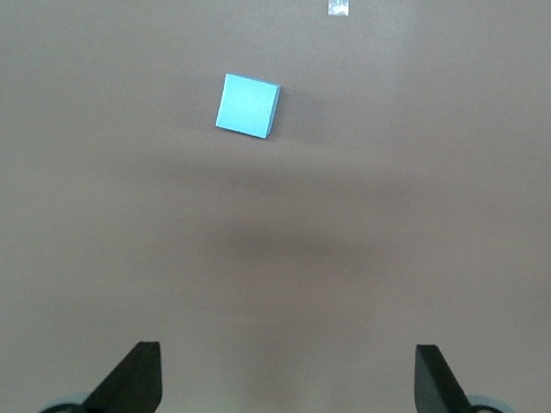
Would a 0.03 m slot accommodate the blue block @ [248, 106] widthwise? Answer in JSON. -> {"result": false}
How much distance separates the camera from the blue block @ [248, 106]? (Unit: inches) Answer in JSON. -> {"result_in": 19.6}
